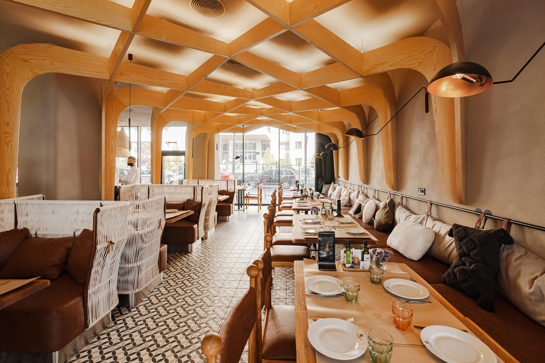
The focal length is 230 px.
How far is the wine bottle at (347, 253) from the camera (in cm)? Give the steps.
Edge pixels: (348, 240), (347, 267)
Physical size ~ 19.0 cm
Size in pixels = sqrt((348 - 347)**2 + (267 - 240)**2) = 27 px
Distance = focal length * physical size / size in pixels = 230 * 19.0 / 27 = 161.9 cm
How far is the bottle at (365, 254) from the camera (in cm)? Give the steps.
Edge pixels: (367, 241), (364, 268)
Physical size ~ 19.3 cm
Size in pixels = sqrt((367 - 364)**2 + (268 - 241)**2) = 27 px
Distance = focal length * physical size / size in pixels = 230 * 19.3 / 27 = 164.4 cm
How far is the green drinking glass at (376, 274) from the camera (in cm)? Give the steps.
Edge pixels: (374, 262), (374, 284)
Physical size ~ 12.8 cm
Size in pixels = 284 - 262 = 22 px
Distance = focal length * physical size / size in pixels = 230 * 12.8 / 22 = 133.8 cm
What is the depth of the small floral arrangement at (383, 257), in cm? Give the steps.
Edge pixels: (370, 253), (393, 253)
Physical size ~ 15.4 cm
Size in pixels = 393 - 370 = 23 px
Distance = focal length * physical size / size in pixels = 230 * 15.4 / 23 = 154.0 cm
